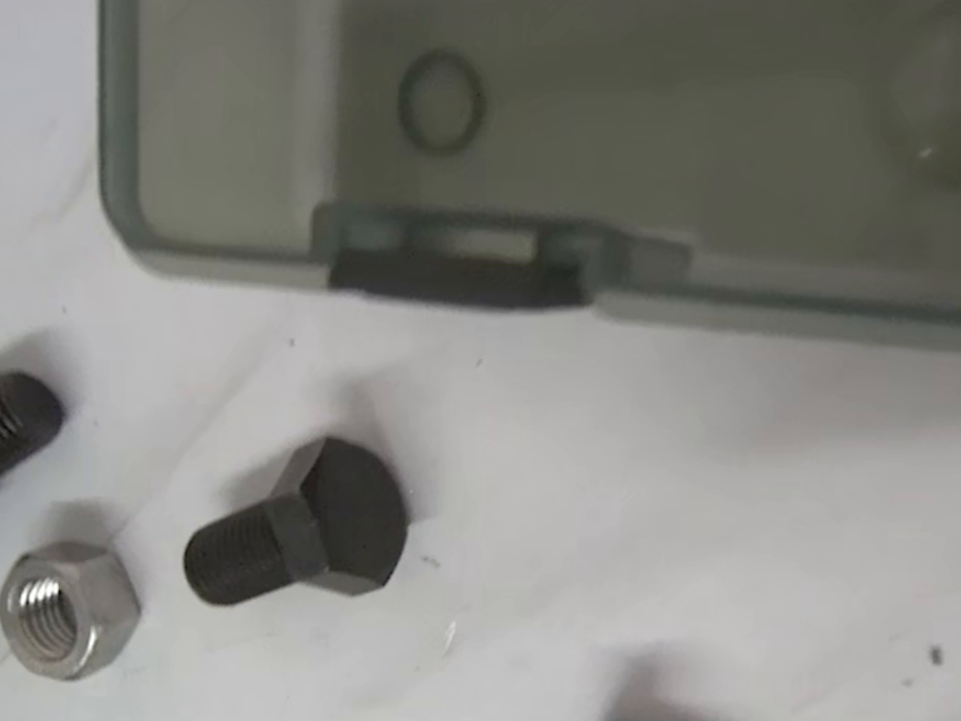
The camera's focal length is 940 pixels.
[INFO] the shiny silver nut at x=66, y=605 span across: 2.7 centimetres
